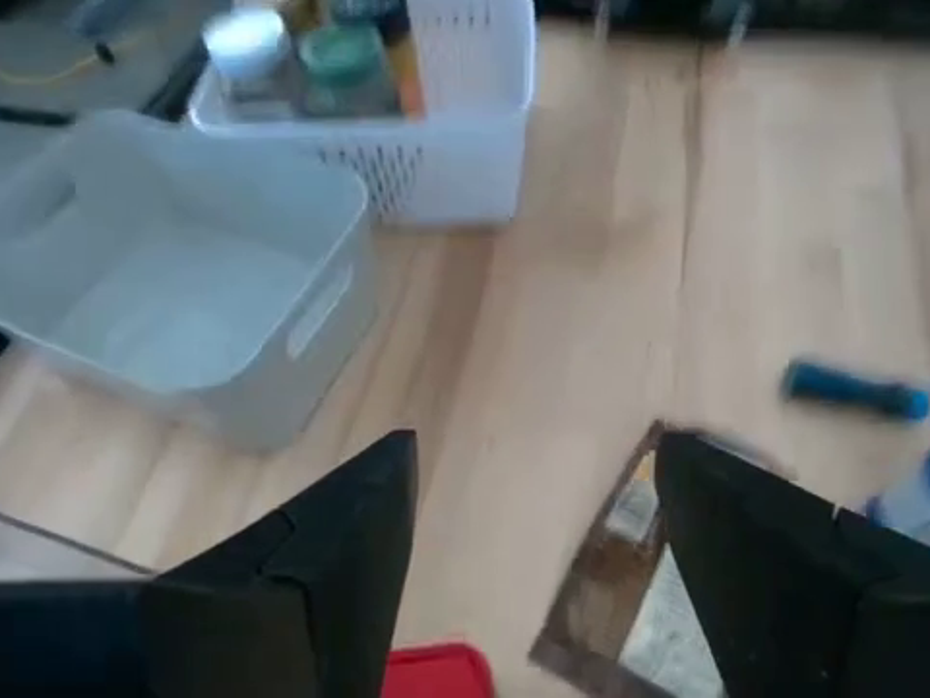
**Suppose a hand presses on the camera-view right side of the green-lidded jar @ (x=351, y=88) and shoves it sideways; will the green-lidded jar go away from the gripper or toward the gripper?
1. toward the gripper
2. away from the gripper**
2.

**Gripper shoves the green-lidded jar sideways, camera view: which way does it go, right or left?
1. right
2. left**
2.

